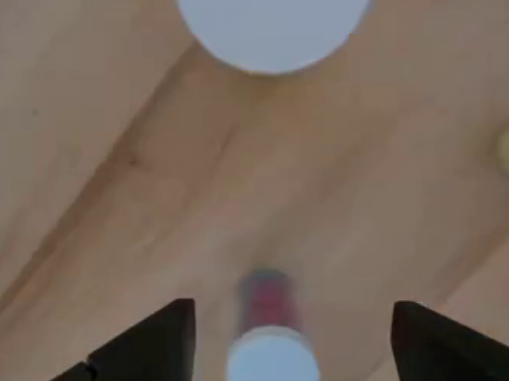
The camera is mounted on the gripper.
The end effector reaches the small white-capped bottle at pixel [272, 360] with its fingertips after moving 1 centimetre to the left, 2 centimetres down and 2 centimetres forward.
